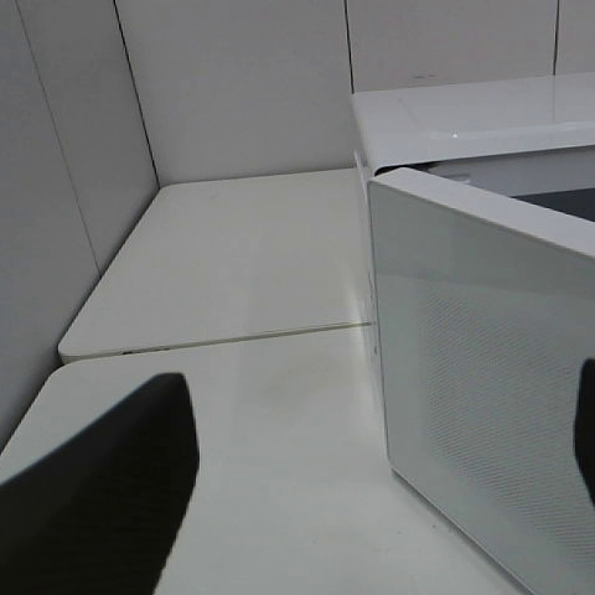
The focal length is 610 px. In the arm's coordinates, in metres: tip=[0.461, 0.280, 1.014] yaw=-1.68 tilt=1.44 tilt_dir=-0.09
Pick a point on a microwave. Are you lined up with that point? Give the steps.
Microwave: at (577, 263)
Going straight down, the gripper lands: below the image
Gap right in the image ≈ 0.085 m
Gap up in the image ≈ 0.156 m
Image right, in the arm's axes = (cos(yaw), sin(yaw)) = (cos(-1.68), sin(-1.68)) = (-0.109, -0.994)
Image up, in the arm's axes = (-sin(yaw), cos(yaw)) = (0.994, -0.109)
Move = gap right * image right + gap up * image up = 0.085 * (-0.109, -0.994) + 0.156 * (0.994, -0.109) = (0.146, -0.101) m
New position = tip + move = (0.461, 0.280) + (0.146, -0.101) = (0.607, 0.179) m
Distance to move = sqrt(0.146^2 + (-0.101)^2) = 0.178 m
Lined up (within 0.02 m)? 0.178 >= 0.02, so no
